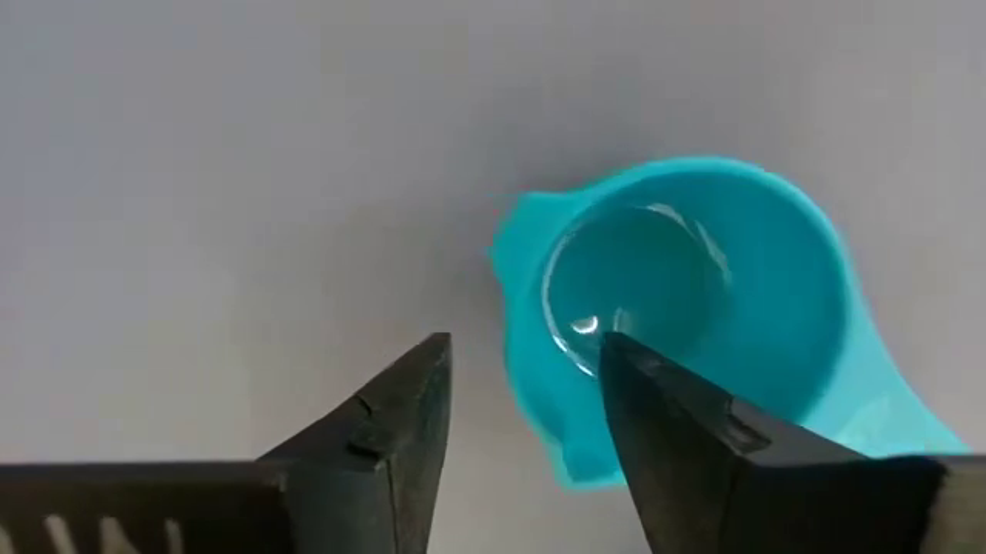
**How far the fingers are from the cyan measuring cup at pixel <695, 308>?**
2.3 inches from the fingertips.

